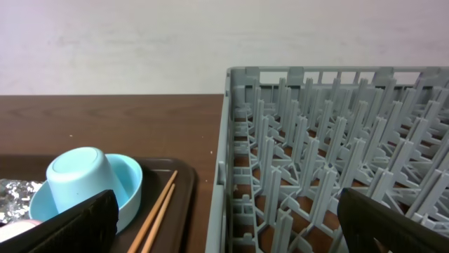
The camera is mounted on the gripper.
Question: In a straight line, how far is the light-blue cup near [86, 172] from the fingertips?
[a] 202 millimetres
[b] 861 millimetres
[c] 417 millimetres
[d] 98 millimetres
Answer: a

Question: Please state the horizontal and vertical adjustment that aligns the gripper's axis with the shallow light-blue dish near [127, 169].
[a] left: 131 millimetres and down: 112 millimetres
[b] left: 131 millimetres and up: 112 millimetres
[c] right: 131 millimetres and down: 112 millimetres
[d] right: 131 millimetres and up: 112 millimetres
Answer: a

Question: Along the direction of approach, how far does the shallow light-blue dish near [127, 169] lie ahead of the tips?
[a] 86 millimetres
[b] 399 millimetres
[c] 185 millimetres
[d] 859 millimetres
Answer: c

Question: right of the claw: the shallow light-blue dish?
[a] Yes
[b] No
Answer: b

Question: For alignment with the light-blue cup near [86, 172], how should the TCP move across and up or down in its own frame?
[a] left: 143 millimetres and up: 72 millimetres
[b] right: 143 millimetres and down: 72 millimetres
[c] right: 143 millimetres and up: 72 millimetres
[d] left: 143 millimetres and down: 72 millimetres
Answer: d

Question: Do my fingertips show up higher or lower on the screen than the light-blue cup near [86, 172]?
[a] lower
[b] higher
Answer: a

